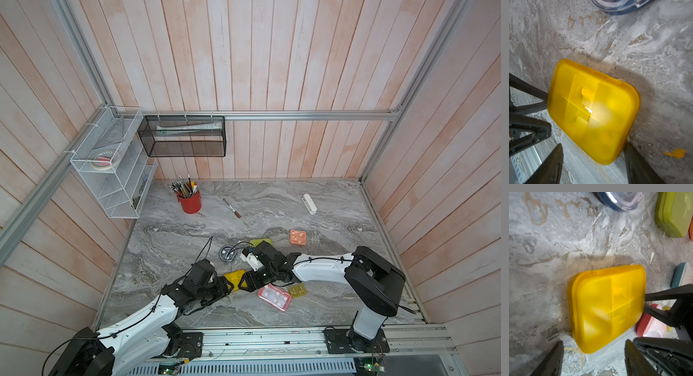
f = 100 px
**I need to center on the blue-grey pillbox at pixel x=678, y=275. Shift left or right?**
right

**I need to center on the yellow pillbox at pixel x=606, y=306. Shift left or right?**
right

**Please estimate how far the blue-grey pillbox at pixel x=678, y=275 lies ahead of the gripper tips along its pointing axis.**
16.3 centimetres

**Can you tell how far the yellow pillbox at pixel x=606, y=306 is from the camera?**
9.1 centimetres

